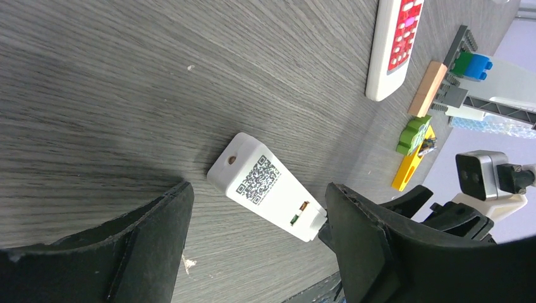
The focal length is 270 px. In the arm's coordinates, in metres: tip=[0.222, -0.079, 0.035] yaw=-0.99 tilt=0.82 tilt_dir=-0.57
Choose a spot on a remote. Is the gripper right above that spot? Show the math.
Remote: pixel (399, 12)
Spot straight below the gripper: (252, 179)
Offset right in the image ≈ 0.156 m
Offset up in the image ≈ 0.075 m
Image right, in the arm's axes = (cos(yaw), sin(yaw)) = (cos(-0.99), sin(-0.99)) = (0.549, -0.836)
Image up, in the arm's axes = (-sin(yaw), cos(yaw)) = (0.836, 0.549)
Move = offset right * image right + offset up * image up = 0.156 * (0.549, -0.836) + 0.075 * (0.836, 0.549) = (0.148, -0.089) m
New position = tip + move = (0.222, -0.079) + (0.148, -0.089) = (0.370, -0.168) m
Distance to move = sqrt(0.148^2 + (-0.089)^2) = 0.173 m
Lined up (within 0.02 m)? 0.173 >= 0.02, so no
